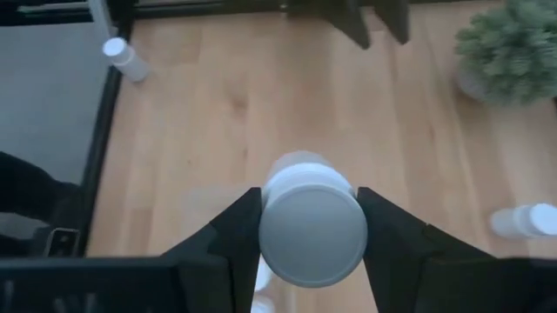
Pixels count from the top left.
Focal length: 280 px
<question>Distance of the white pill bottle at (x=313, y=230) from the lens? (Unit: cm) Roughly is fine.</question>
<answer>10</answer>
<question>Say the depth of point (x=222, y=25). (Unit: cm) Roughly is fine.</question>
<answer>50</answer>
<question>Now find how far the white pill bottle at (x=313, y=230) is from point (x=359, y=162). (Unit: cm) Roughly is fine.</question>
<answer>35</answer>
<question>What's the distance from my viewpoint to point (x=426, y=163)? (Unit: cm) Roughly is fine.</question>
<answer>42</answer>
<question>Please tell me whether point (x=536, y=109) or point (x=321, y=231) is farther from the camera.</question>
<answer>point (x=536, y=109)</answer>
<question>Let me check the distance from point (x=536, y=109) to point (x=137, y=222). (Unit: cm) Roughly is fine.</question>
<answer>63</answer>
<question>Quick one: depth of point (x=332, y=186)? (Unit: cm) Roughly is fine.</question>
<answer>10</answer>
